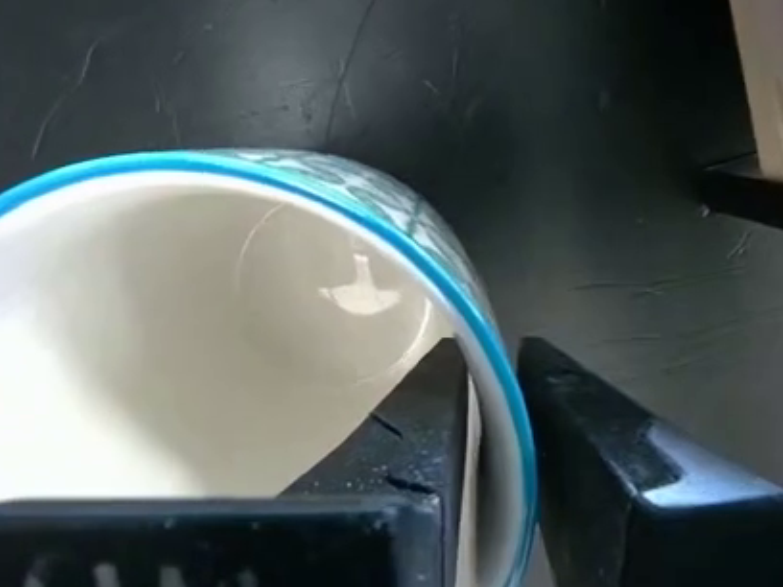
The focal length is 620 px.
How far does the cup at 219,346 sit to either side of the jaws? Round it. Measured sideways from the fingers, the position of the cup at 219,346 is 6 cm left.
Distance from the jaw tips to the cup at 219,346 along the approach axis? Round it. In the pointing direction, the distance still to close between the jaws and the cup at 219,346 is 4 cm.
